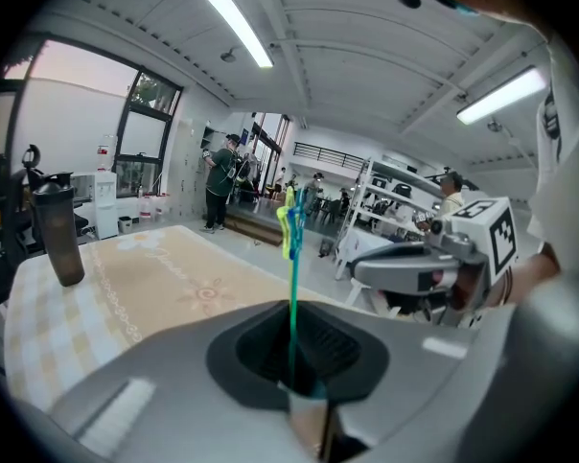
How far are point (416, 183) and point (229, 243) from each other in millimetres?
3297

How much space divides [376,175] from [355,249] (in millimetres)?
1423

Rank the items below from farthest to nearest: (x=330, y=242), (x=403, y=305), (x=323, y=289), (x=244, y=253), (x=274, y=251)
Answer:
(x=330, y=242) → (x=274, y=251) → (x=244, y=253) → (x=323, y=289) → (x=403, y=305)

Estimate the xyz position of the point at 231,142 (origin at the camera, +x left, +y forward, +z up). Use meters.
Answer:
(0.944, 2.029, 1.447)

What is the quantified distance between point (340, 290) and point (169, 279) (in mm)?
1827

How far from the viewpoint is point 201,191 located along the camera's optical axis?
2.451 metres

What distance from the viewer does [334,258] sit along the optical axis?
8.509ft

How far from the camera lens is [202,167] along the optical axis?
2.273 meters

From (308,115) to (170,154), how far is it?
8.723ft

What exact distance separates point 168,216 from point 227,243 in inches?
51.23

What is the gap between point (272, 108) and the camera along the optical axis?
8.038ft

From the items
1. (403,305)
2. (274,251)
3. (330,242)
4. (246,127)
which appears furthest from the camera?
(246,127)

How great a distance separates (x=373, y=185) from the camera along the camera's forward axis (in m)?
2.092

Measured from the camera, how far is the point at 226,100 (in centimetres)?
233.7

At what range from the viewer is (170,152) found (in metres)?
1.915

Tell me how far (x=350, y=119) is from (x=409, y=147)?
1354mm

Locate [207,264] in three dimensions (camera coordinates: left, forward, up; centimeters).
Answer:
(22.3, 35.9, -8.9)

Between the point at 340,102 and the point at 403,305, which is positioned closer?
the point at 403,305

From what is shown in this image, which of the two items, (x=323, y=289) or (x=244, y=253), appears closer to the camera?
(x=323, y=289)

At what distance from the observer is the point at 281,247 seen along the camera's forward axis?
96.14 inches

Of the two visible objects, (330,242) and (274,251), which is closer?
(274,251)

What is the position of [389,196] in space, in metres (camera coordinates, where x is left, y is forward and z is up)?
(-1.722, 2.153, 0.591)

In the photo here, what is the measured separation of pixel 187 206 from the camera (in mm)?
2250
